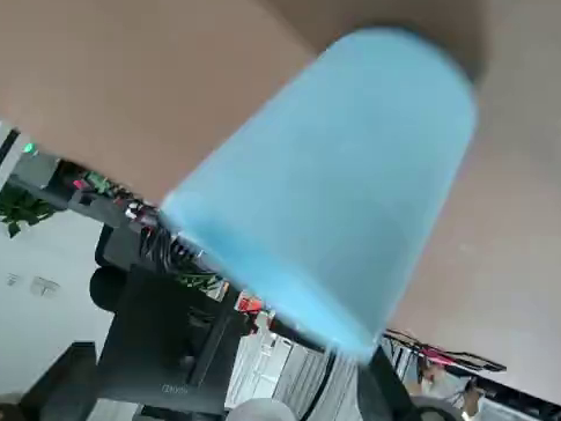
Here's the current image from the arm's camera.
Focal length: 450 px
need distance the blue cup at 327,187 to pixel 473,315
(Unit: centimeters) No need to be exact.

Somewhere around 46 cm.

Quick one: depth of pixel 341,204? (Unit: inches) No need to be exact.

Maybe 4 in.

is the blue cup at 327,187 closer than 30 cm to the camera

yes

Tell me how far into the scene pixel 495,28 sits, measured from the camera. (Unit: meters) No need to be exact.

Maybe 0.13 m.

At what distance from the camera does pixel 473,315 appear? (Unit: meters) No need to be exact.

Close to 0.51 m.

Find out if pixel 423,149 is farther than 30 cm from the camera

no

